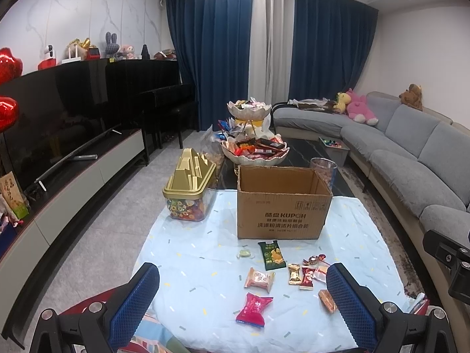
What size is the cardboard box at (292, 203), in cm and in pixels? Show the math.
Actual span ~ 22.9 cm
Edge pixels: (237, 202), (330, 204)
Span in the image = sqrt((330 - 237)**2 + (204 - 202)**2) = 93 px
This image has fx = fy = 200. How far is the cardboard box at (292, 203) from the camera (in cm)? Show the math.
Distance = focal length * actual span / span in the image = 200 * 22.9 / 93 = 49.2 cm
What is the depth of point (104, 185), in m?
1.259
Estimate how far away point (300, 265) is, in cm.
48.0
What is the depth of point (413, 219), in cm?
86.0
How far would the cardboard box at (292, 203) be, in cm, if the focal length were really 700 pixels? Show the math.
Distance = focal length * actual span / span in the image = 700 * 22.9 / 93 = 172.4 cm
